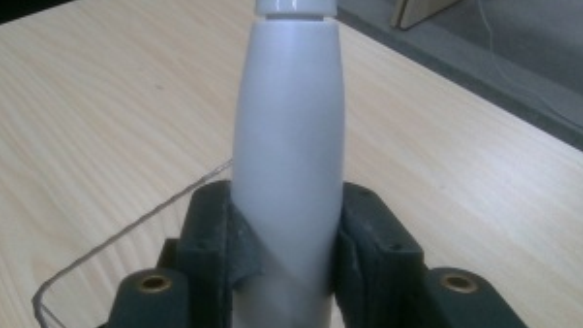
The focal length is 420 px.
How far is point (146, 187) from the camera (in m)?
0.29
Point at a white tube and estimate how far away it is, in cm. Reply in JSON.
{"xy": [289, 138], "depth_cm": 8.3}
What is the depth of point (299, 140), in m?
0.08
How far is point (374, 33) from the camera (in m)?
1.76
